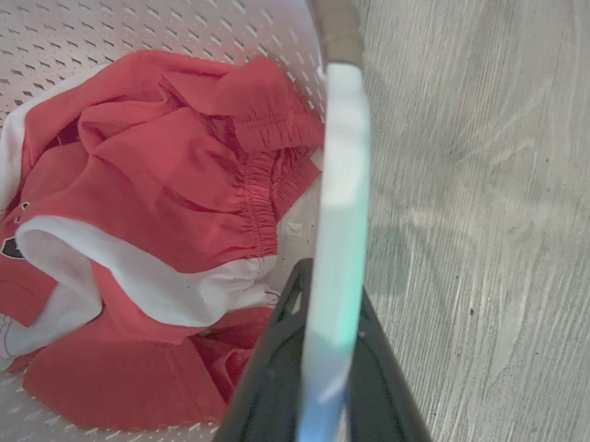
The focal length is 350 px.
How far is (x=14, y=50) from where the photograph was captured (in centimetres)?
19.7

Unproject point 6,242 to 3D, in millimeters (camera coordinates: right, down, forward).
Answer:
(-163, 12, 202)

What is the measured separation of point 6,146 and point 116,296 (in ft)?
0.41

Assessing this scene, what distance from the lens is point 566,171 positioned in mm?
198

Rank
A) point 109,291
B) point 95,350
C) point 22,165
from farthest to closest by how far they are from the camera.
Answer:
point 22,165, point 95,350, point 109,291

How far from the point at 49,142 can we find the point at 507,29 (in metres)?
0.28

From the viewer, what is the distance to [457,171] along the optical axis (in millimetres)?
214

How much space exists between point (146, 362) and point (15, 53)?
7.43 inches

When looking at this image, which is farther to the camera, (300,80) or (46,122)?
(46,122)

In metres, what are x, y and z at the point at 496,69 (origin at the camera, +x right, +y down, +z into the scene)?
(0.125, -0.094, 0.203)

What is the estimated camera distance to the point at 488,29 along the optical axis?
0.663 ft

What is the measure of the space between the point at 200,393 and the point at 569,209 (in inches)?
9.25

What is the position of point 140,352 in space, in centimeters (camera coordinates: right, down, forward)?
(-7.8, 6.6, 18.1)

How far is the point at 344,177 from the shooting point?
0.07 metres

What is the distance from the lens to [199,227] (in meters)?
0.18

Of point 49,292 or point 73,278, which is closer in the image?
point 73,278

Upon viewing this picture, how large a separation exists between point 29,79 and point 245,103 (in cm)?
15.0

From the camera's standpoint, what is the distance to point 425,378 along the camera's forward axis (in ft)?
0.75

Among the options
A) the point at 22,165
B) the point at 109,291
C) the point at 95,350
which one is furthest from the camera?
the point at 22,165

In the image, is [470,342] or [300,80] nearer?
[300,80]

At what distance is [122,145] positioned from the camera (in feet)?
0.57

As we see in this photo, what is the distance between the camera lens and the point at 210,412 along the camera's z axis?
17.3cm

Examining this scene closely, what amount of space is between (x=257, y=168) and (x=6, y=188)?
0.15 metres
